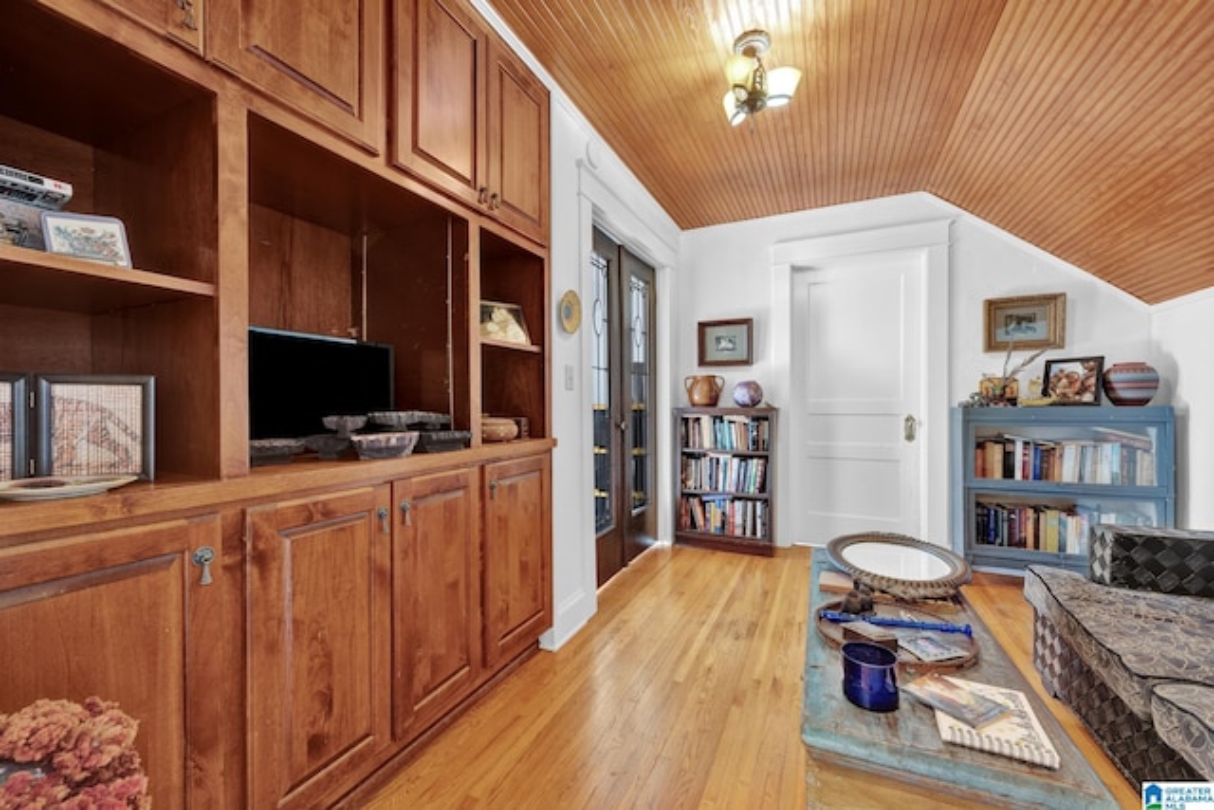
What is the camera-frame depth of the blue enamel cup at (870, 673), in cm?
106.0
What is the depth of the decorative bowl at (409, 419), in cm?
161.3
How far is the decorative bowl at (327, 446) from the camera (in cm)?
142.2
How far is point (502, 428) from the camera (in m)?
1.941
